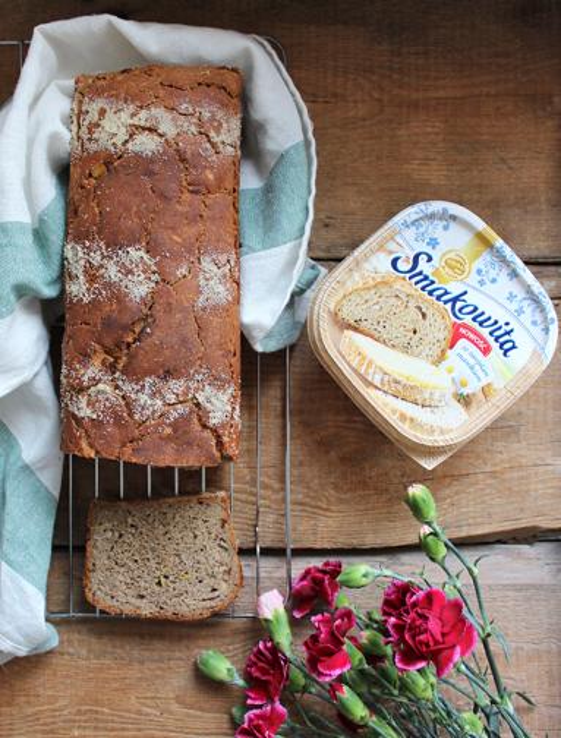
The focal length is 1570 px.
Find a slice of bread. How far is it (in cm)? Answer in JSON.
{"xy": [161, 557], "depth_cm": 105.2}
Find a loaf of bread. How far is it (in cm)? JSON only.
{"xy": [153, 268], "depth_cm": 98.0}
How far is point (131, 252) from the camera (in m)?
0.981
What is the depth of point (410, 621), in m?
0.928
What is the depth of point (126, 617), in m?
1.065
